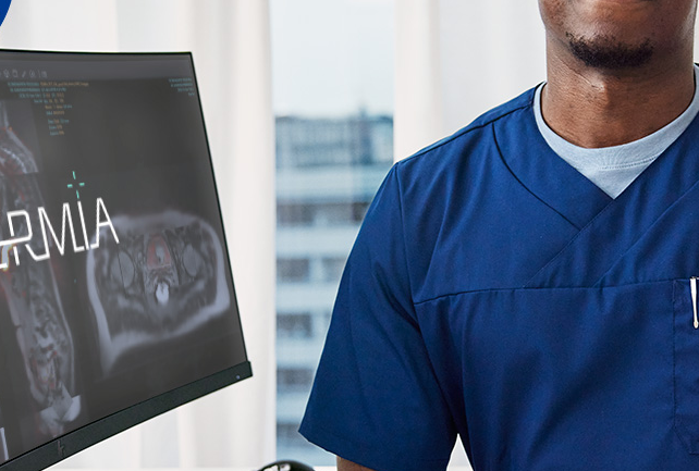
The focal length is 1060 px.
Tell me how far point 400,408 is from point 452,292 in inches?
5.3

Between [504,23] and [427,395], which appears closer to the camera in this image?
[427,395]

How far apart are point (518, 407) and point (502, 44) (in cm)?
111

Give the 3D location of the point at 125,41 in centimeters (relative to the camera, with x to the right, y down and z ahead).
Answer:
(-46, -40, 216)

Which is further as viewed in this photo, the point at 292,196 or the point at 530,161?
the point at 292,196

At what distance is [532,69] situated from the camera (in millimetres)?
2032

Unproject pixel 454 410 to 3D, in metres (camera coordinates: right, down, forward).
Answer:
(0.12, 0.19, 1.17)

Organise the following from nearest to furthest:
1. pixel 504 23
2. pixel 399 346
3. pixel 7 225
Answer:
pixel 7 225
pixel 399 346
pixel 504 23

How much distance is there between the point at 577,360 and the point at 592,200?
177 mm

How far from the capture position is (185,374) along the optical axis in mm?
1197

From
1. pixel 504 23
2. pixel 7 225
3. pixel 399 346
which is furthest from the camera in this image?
pixel 504 23

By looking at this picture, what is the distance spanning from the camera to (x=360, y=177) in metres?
2.18

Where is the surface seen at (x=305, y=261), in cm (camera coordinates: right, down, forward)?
(-9, 5, 219)

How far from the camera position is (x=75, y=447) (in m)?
1.02

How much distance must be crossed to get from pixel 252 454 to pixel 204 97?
2.35ft

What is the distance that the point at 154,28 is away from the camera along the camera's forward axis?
84.8 inches

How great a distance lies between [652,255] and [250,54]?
1.20 metres

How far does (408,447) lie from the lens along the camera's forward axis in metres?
1.11

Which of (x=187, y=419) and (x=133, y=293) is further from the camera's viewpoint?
(x=187, y=419)

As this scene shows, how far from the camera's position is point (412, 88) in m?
2.04

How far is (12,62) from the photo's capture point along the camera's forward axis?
1006 mm

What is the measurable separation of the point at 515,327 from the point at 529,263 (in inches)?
2.7

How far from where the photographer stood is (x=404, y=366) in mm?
1134
